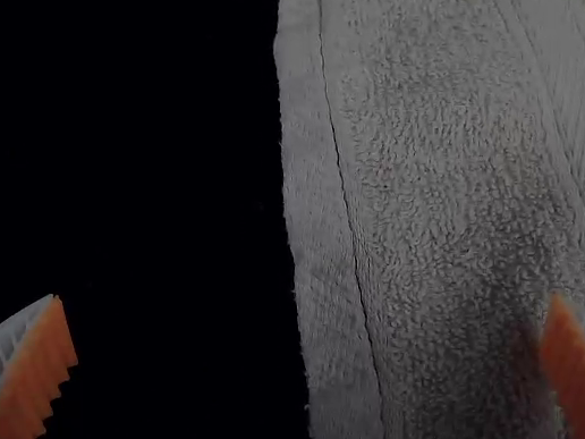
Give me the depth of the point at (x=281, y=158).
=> 14.0 cm.
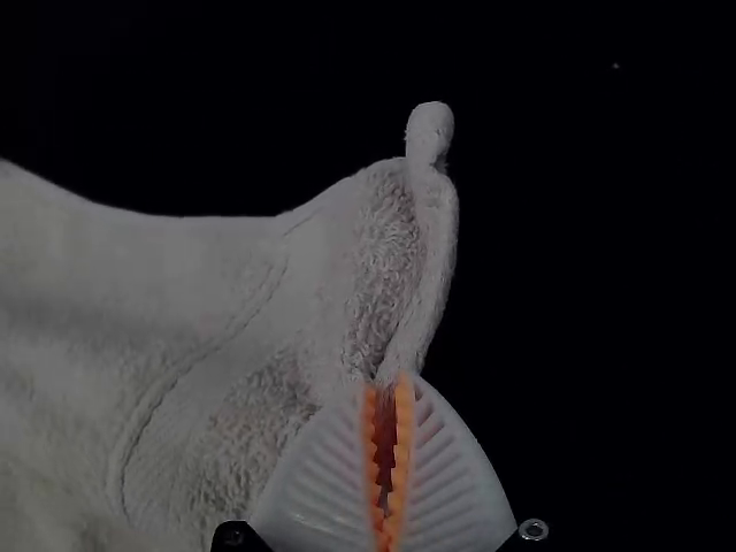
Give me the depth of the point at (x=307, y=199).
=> 24.7 cm.
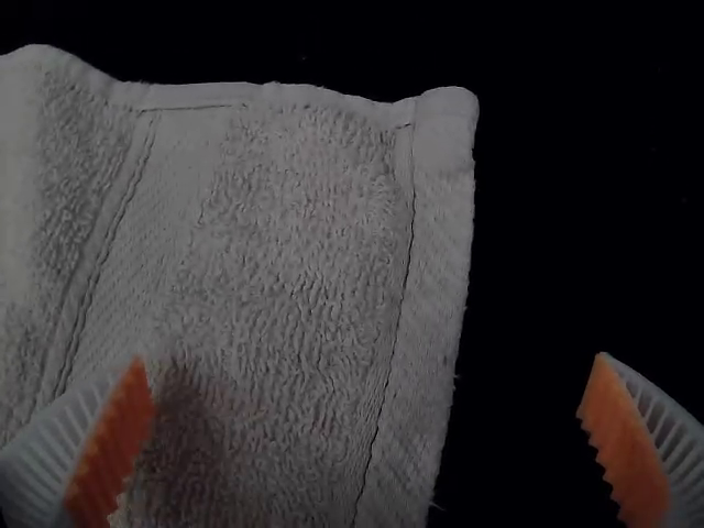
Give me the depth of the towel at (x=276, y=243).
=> 12.9 cm.
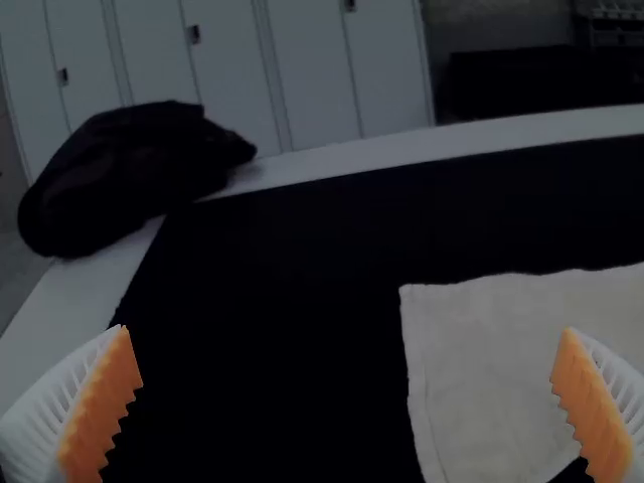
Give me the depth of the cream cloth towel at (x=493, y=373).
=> 40.4 cm.
